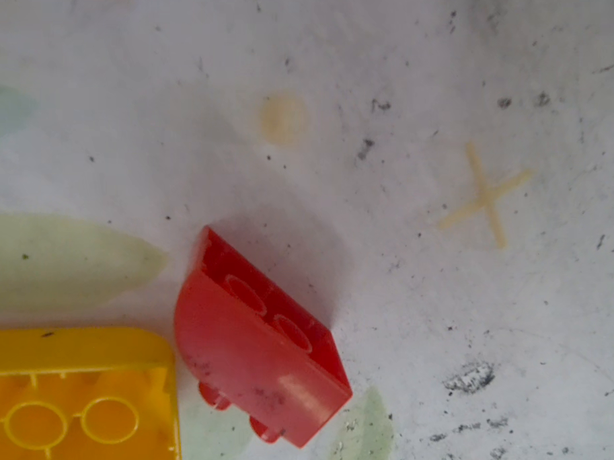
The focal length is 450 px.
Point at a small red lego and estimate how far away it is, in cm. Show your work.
Pixel: (258, 352)
Edge pixels: (181, 291), (329, 418)
Apparent size = sqrt((329 - 181)**2 + (418 - 291)**2) = 195 px
True size ~ 4.5 cm
Distance = focal length * true size / apparent size = 450 * 4.5 / 195 = 10.4 cm
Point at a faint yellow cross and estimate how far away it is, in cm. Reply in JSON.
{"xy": [487, 195], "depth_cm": 13.4}
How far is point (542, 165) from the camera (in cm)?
13.5
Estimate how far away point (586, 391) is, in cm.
17.2
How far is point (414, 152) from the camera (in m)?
0.12
